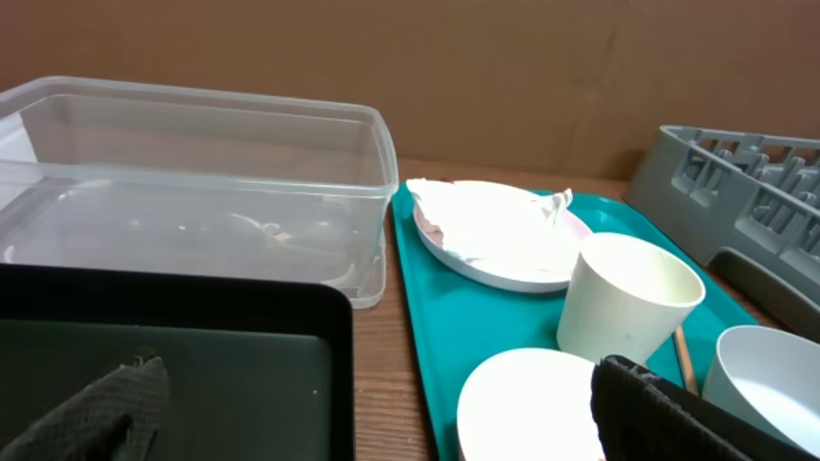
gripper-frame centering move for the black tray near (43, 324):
0.224 metres left; 0.121 metres down.
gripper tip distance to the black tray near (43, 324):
0.300 metres.
